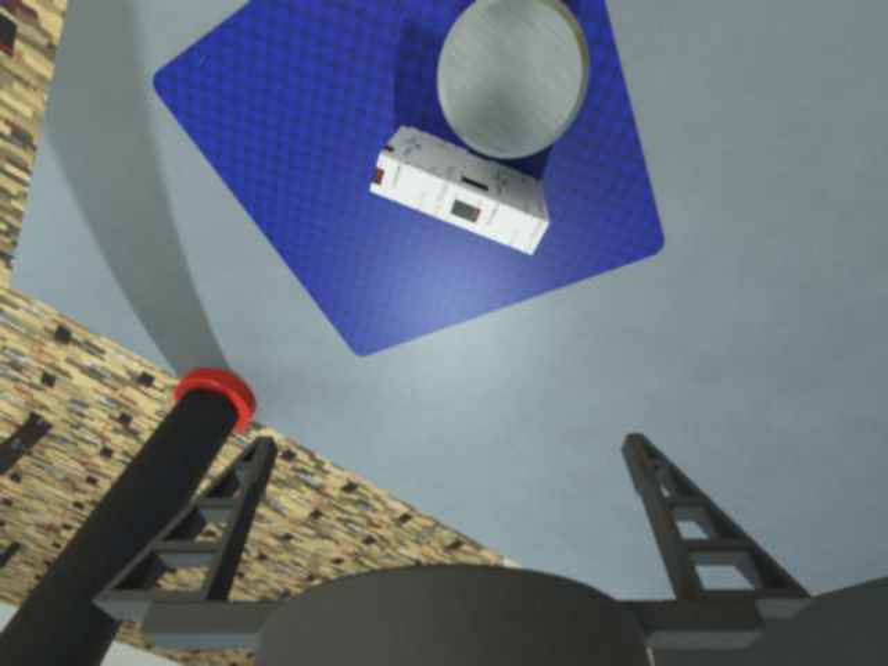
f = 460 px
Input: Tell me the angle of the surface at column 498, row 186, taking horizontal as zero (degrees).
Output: 90
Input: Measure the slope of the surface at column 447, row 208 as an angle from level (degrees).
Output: 0
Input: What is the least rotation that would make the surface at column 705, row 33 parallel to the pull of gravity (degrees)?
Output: 90
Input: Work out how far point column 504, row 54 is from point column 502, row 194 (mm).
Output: 94
